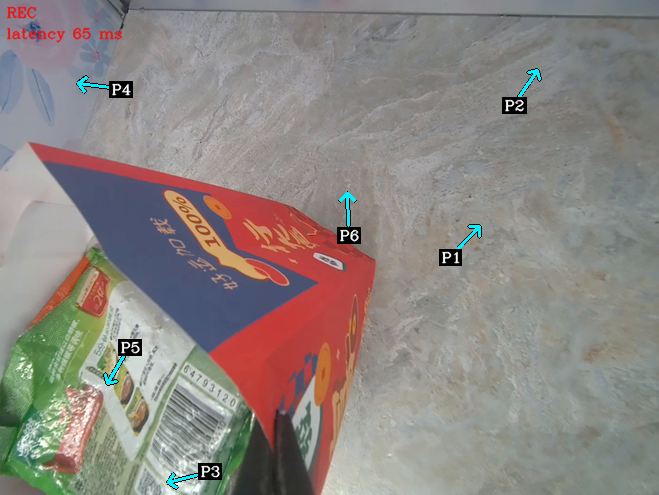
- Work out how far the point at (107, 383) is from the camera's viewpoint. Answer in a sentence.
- Along the camera's viewing axis, the point at (107, 383) is 5.2 in out.
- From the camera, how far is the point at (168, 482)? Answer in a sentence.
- Along the camera's viewing axis, the point at (168, 482) is 4.4 in out.
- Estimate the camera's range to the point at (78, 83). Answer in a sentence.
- The point at (78, 83) sits 19.9 in from the camera.
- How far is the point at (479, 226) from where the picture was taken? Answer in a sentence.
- The distance from the camera to the point at (479, 226) is 13.1 in.
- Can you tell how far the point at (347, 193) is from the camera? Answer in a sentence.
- The point at (347, 193) is at a depth of 14.3 in.
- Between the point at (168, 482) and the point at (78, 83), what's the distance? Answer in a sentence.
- The distance separating the point at (168, 482) and the point at (78, 83) is roughly 26.9 in.
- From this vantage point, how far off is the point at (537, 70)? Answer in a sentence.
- The point at (537, 70) sits 13.7 in from the camera.
